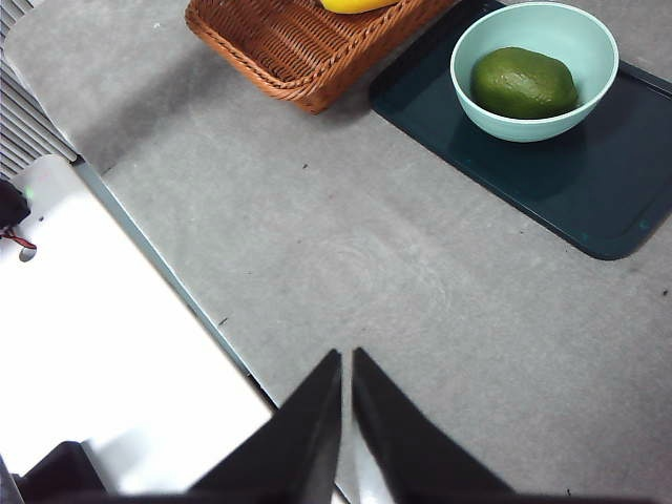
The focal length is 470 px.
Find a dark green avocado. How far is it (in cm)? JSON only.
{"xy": [522, 83], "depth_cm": 36.0}
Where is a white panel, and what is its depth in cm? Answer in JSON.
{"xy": [116, 366], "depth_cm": 39.3}
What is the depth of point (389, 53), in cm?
47.0
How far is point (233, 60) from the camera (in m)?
0.428
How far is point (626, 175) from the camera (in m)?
0.364
